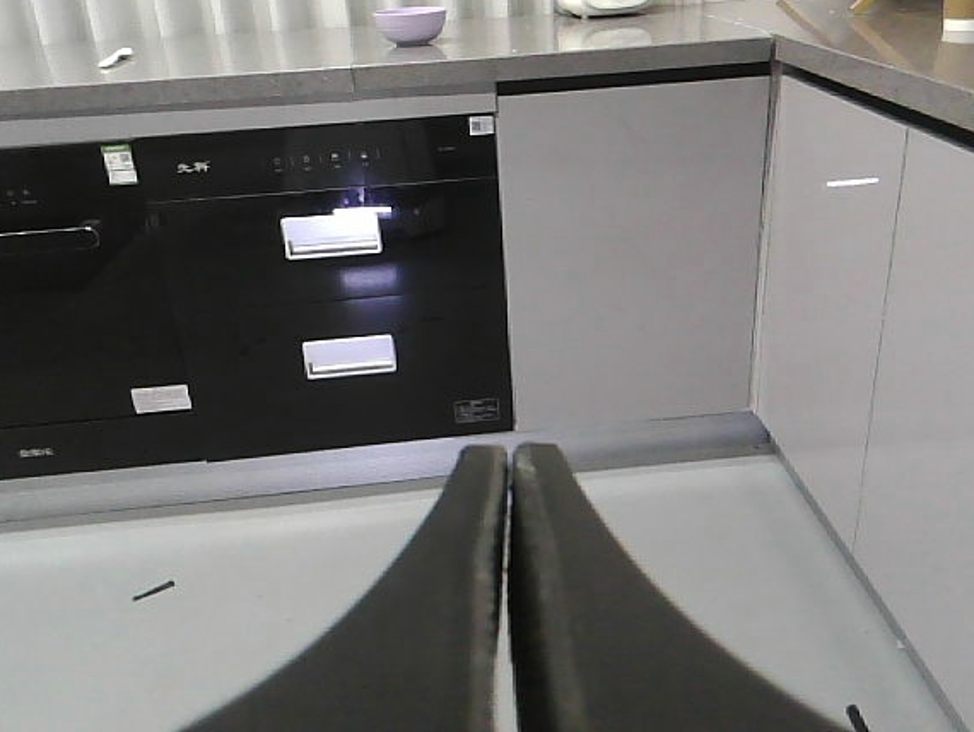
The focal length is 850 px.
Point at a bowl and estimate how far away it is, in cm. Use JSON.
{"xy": [407, 26], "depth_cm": 148.0}
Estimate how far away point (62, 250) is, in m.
1.42
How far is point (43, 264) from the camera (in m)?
1.42
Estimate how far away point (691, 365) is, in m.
1.62
